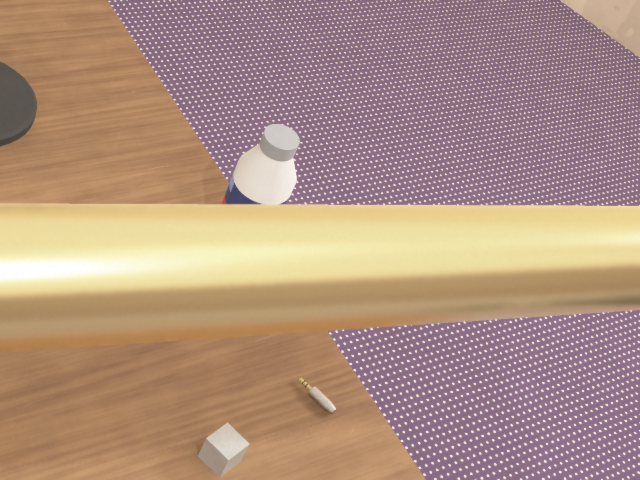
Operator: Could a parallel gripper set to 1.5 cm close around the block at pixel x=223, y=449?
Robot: no
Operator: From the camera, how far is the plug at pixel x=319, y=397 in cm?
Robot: roughly 101.1 cm
